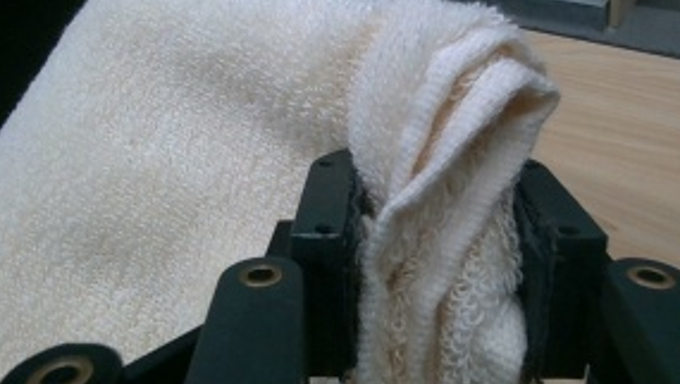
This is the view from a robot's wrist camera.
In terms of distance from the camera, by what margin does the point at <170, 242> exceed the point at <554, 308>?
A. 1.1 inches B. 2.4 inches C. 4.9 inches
B
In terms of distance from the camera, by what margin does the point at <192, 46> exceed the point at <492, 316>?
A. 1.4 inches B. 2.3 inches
B
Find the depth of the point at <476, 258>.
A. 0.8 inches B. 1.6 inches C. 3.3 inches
C
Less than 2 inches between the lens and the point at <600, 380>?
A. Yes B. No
B
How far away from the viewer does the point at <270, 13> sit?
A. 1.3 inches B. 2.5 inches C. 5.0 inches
C
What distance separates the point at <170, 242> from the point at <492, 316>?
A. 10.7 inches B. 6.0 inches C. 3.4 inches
C
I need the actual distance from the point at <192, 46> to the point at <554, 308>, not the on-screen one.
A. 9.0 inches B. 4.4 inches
B
